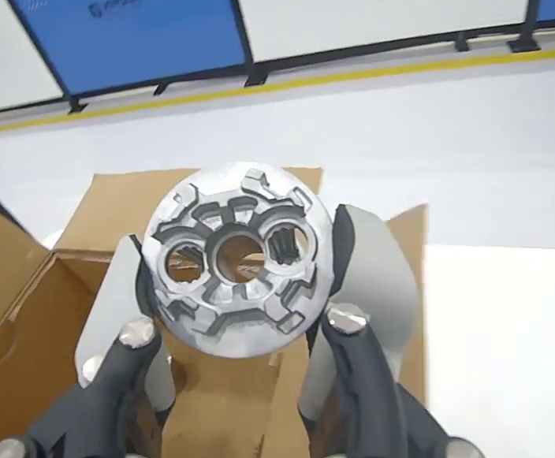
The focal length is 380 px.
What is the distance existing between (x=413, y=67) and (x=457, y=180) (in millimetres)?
939

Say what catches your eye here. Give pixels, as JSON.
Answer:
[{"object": "round metal disc", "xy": [234, 269]}]

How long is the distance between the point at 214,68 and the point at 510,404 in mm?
2465

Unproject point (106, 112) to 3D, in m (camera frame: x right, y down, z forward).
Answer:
(-1.231, -0.809, 2.608)

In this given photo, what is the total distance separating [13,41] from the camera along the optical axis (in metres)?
2.428

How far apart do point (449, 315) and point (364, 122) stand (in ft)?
5.140

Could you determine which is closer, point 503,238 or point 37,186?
point 503,238

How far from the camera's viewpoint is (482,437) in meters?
0.363

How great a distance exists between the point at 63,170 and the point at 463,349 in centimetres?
234.9

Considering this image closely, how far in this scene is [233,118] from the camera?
216.6cm

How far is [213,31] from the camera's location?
2.247 metres

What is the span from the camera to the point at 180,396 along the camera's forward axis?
0.442 m

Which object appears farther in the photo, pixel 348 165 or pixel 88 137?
pixel 88 137

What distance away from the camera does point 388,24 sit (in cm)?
207.5

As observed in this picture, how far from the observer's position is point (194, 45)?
232.9cm

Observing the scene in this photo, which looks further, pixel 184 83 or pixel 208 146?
pixel 184 83

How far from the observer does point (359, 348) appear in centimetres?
8.2

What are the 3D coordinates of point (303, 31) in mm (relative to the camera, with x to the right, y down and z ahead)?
(145, -1136, 2177)
